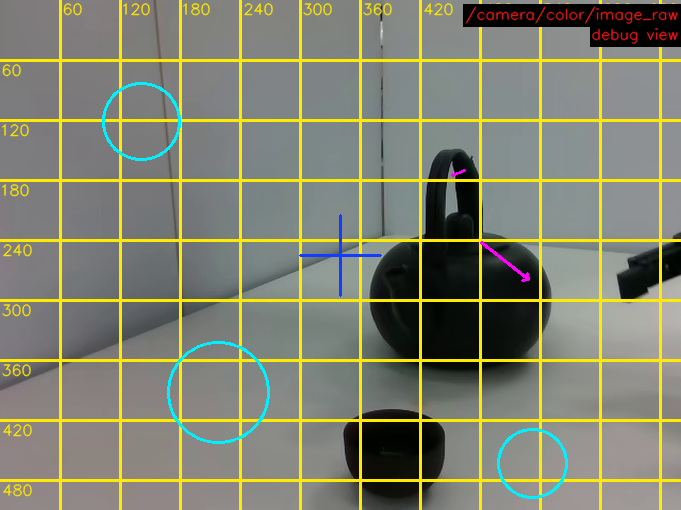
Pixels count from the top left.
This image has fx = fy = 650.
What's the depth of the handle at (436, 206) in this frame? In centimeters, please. 44.5 cm
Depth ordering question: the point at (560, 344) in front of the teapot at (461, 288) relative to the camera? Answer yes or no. no
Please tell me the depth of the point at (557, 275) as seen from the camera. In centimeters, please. 71.7 cm
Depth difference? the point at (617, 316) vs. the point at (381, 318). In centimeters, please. 10.0 cm
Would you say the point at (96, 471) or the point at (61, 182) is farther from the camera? the point at (61, 182)
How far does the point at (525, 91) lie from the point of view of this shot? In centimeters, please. 82.3 cm
